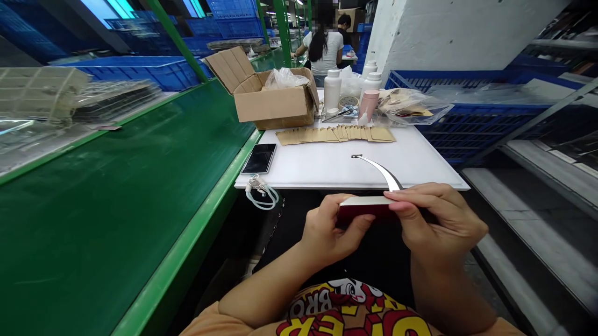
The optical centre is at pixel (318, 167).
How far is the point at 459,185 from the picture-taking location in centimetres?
38.7

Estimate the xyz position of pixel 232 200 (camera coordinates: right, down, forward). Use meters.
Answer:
(-0.228, 0.115, 0.399)

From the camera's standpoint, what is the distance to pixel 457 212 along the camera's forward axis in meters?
0.132

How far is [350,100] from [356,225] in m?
0.719

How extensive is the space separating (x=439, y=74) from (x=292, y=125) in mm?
1078

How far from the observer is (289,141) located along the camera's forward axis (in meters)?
0.516

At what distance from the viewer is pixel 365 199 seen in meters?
0.160

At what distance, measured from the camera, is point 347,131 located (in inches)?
21.85

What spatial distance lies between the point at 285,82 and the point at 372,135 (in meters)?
0.414

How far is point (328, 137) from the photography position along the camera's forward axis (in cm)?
52.6

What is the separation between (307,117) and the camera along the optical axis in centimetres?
54.1

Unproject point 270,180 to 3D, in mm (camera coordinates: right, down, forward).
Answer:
(-126, 45, 396)

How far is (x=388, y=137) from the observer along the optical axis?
0.526 metres

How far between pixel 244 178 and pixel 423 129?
0.792m

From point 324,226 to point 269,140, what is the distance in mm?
459

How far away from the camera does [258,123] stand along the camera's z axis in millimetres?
570

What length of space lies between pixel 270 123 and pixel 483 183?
114.6 centimetres

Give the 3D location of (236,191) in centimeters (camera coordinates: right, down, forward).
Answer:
(-22.0, 8.6, 40.2)
